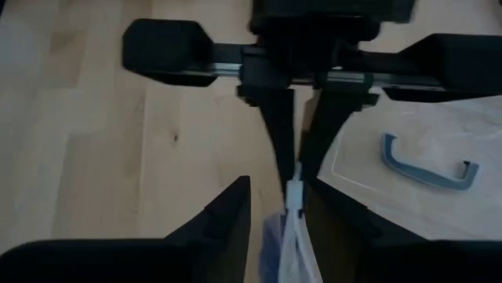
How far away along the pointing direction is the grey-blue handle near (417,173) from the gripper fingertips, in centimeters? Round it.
~16 centimeters
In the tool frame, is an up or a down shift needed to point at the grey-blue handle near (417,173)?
down
